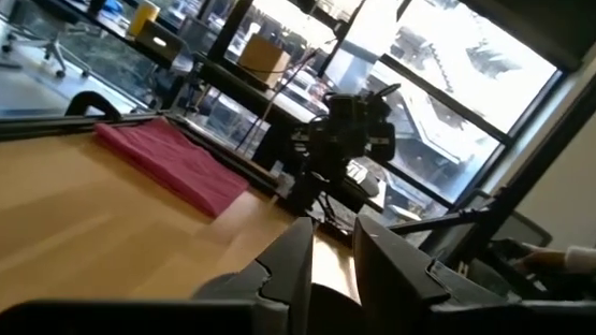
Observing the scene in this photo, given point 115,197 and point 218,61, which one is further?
point 218,61

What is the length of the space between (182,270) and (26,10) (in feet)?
12.99

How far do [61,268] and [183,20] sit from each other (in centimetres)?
337.3

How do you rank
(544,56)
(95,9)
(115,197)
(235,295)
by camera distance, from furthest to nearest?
(544,56), (95,9), (115,197), (235,295)

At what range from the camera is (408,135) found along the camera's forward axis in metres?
3.43

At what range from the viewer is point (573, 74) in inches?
121.72

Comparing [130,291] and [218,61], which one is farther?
[218,61]

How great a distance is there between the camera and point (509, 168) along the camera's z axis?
10.682ft

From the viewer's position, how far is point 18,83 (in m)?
2.56

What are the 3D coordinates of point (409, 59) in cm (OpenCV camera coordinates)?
(106.1, -102.4, 329.8)

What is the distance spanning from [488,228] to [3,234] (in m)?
0.79

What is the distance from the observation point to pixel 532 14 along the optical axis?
3054mm

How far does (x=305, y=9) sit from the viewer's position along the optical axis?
1.50m

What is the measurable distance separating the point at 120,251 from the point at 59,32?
3752 mm

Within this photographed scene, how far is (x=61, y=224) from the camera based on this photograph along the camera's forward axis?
0.35 m

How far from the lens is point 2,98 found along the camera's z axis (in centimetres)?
224.3

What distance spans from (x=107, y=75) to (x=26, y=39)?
67.1 centimetres

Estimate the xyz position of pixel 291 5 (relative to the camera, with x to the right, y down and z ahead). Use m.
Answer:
(-0.027, -0.690, 1.492)

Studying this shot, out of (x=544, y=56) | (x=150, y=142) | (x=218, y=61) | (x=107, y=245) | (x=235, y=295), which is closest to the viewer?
(x=235, y=295)

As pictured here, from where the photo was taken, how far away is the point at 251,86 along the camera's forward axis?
1.15 metres

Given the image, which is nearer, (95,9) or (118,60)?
(95,9)

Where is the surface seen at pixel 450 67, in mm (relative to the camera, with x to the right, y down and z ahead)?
(1442, -949, 3272)

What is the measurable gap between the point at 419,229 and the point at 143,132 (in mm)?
606
